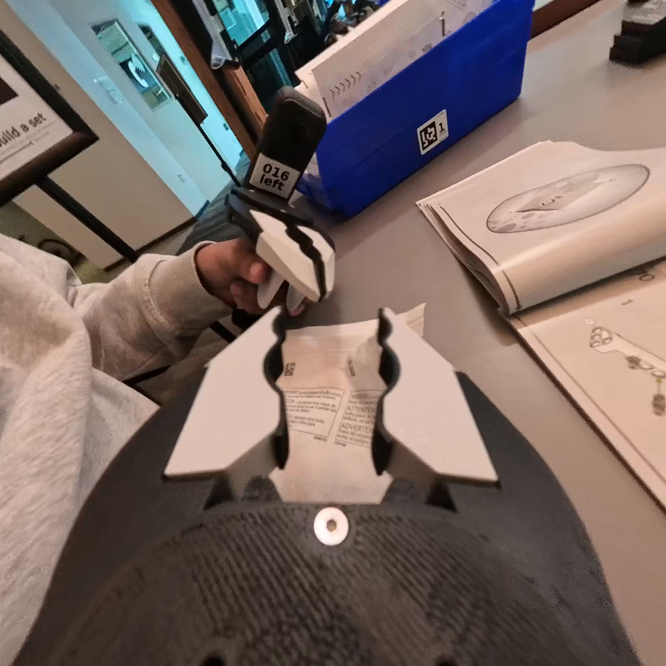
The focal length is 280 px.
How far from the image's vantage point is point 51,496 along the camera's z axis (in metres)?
0.147

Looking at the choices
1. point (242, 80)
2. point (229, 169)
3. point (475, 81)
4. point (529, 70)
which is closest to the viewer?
point (475, 81)

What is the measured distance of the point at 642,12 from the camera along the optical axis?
27.4cm

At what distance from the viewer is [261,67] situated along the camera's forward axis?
7.116ft

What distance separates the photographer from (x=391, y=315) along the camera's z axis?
12.4 cm

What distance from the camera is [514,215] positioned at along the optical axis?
0.674 ft

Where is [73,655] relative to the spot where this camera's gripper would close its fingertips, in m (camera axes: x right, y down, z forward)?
(-0.034, 0.057, -0.116)

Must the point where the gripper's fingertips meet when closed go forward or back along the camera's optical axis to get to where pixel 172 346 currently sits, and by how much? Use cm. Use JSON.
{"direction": "forward", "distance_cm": 18.8}

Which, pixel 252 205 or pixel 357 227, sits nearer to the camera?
pixel 252 205

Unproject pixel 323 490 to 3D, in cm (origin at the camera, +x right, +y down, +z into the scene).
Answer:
(-0.6, 9.3, 16.5)

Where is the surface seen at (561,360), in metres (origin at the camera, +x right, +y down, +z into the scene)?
(0.120, 0.015, 0.147)

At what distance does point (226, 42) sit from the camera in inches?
25.69

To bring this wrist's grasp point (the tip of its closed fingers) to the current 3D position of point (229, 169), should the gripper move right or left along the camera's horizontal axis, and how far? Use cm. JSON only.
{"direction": "left", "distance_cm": 70.9}

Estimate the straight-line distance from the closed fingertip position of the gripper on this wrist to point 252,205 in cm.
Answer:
13.5

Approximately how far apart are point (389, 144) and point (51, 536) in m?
0.410

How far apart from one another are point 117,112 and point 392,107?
4.270m

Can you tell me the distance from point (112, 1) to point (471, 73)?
17.859 ft

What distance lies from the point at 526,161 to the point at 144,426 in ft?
1.156

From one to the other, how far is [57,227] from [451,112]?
486.2 centimetres

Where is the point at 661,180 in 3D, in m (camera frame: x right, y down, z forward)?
(0.179, -0.083, 0.152)

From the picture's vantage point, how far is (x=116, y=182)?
334.0 centimetres

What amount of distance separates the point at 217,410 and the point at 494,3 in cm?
43.5

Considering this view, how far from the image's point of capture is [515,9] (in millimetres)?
283

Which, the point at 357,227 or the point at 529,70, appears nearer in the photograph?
the point at 357,227

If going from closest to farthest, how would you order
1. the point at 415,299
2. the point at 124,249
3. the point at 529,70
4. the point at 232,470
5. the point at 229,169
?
the point at 232,470 < the point at 415,299 < the point at 529,70 < the point at 124,249 < the point at 229,169

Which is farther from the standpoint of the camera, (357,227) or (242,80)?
(242,80)

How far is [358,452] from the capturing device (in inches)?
6.66
